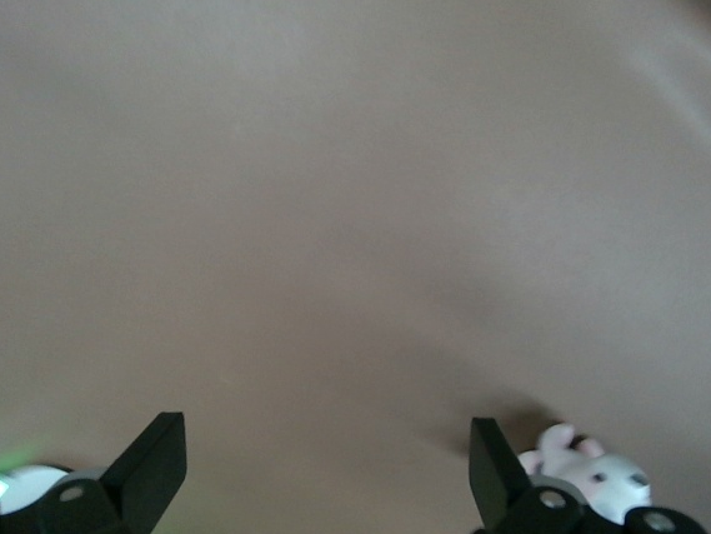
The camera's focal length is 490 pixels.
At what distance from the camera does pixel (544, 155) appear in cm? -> 56.0 cm
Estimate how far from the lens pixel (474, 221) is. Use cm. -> 57.8 cm
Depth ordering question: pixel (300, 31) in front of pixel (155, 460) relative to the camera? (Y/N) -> N
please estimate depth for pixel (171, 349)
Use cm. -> 61.5 cm
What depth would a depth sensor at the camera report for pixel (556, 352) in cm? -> 62.2 cm
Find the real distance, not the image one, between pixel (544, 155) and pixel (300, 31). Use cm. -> 30.9 cm
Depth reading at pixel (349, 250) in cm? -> 58.6 cm
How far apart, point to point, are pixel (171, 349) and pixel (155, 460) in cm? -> 51.8 cm
